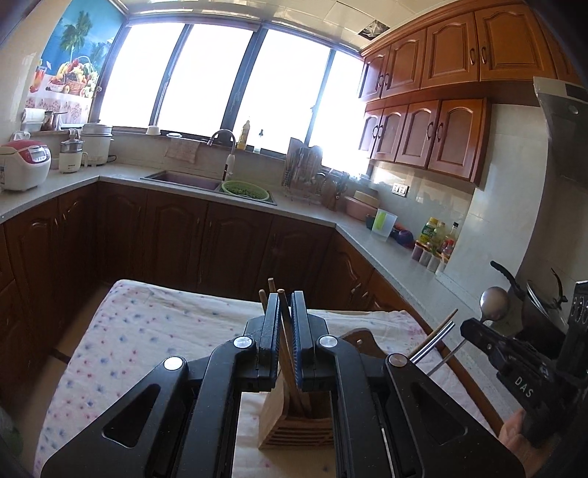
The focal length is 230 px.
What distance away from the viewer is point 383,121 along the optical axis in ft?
4.426

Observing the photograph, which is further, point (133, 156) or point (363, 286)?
point (133, 156)

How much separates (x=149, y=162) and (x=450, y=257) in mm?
2000

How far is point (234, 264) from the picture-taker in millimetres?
1295

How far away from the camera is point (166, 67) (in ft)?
4.333

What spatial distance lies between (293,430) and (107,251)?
1469 millimetres

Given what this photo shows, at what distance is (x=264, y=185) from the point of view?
5.433 ft

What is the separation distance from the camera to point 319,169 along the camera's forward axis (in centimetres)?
153.3

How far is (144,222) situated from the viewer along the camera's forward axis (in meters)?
1.104

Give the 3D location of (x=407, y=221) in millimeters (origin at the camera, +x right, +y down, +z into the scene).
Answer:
(868, -140, 1406)

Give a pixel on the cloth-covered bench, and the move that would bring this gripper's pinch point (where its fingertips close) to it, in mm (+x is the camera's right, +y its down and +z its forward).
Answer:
(146, 331), offset (-237, 122, 191)

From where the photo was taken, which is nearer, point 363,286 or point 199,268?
point 363,286

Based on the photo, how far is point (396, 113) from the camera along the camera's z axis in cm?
121.2

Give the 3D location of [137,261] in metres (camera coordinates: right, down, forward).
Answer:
(-0.889, 0.126, 1.183)

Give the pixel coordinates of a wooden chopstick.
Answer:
(289, 353)

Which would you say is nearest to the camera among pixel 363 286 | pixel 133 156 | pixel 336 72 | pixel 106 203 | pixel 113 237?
pixel 363 286

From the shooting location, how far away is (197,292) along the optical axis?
1330 mm

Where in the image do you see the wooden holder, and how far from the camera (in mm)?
(297,422), 162 mm

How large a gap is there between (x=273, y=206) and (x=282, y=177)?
506 millimetres

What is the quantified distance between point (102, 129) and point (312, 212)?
5.236ft
